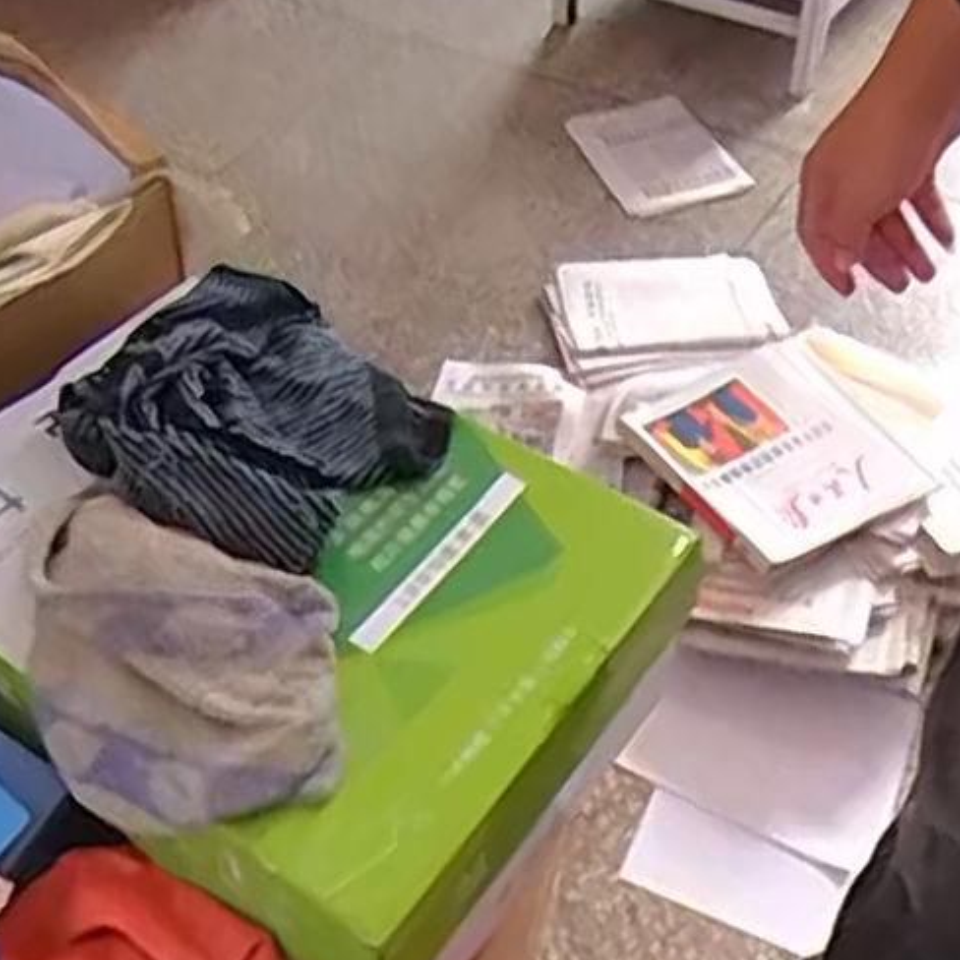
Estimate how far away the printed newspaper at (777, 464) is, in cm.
142.7
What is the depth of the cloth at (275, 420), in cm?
85.0
